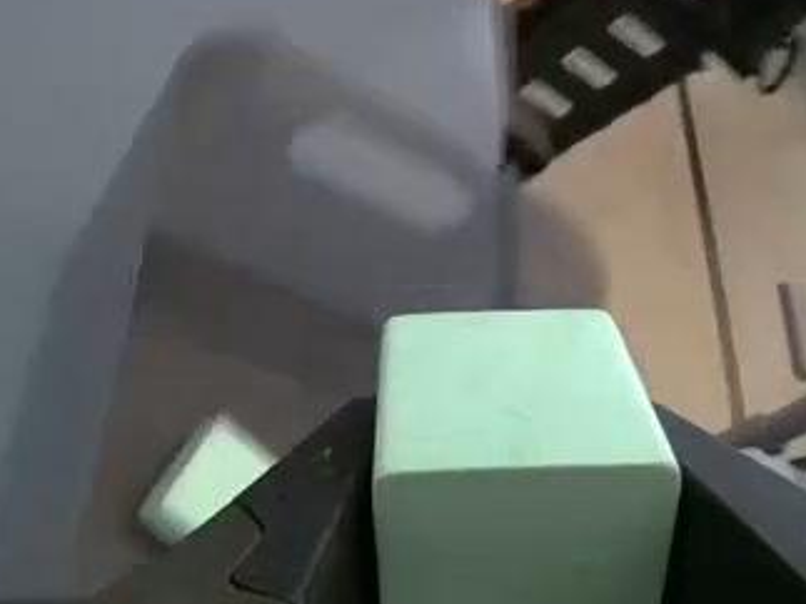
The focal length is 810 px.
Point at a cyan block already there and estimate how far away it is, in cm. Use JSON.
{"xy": [208, 475], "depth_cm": 20.4}
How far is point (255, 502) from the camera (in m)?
0.07
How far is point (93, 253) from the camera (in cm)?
22.4
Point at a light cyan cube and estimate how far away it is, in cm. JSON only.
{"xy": [515, 480], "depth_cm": 7.9}
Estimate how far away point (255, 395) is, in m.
0.24
